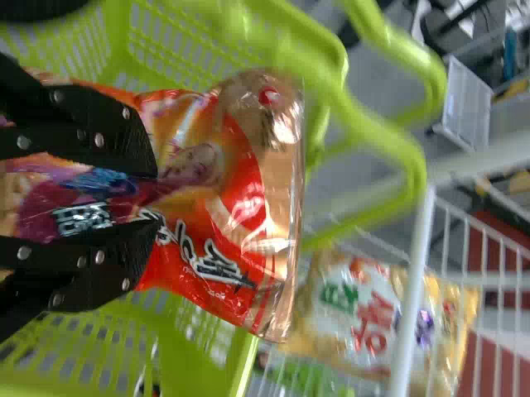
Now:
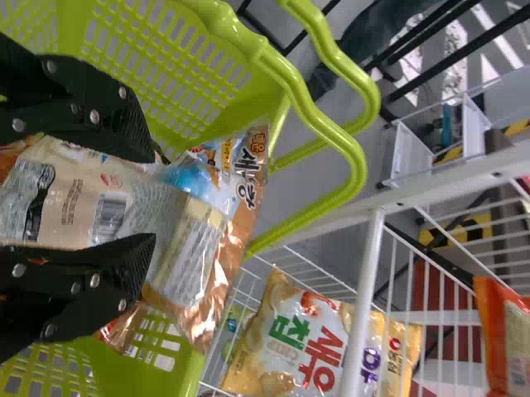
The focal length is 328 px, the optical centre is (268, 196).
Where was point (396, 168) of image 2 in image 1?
[448, 111]
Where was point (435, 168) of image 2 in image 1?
[494, 108]
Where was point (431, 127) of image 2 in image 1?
[490, 59]
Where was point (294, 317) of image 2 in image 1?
[343, 283]
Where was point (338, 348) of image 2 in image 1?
[388, 312]
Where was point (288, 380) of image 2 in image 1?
[340, 342]
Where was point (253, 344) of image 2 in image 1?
[305, 310]
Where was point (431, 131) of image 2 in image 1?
[491, 62]
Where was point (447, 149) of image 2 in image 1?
[509, 84]
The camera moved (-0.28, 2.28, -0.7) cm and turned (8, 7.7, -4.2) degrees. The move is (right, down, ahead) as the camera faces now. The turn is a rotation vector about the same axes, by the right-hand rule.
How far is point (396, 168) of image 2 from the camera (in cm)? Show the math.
In image 1: (448, 111)
Lens distortion: small
With the camera's turn undone = (448, 111) rotated by (-8, -7.7, 4.2) degrees = (395, 173)
Shift in y = 173 - 168 = 5 px, too small to triangulate
Depth by eye: about 190.3 cm
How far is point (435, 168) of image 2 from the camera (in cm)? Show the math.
In image 1: (494, 108)
Lens distortion: small
With the camera's turn undone = (494, 108) rotated by (-8, -7.7, 4.2) degrees = (434, 174)
Shift in y = 174 - 168 = 6 px, too small to triangulate
Depth by eye: about 202.8 cm
